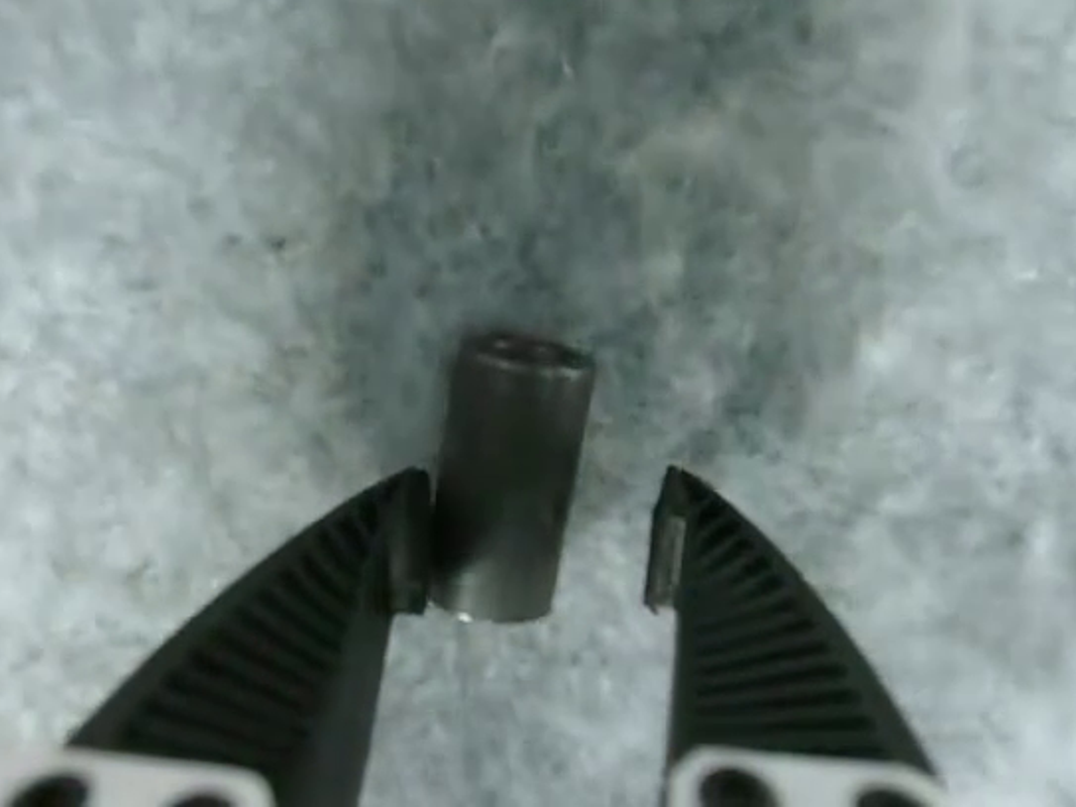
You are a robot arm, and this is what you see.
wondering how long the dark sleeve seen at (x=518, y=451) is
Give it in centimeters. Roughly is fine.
4 centimeters
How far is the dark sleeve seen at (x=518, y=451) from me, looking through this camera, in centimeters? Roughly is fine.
11 centimeters
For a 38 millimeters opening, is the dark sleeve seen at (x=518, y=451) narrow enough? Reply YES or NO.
YES
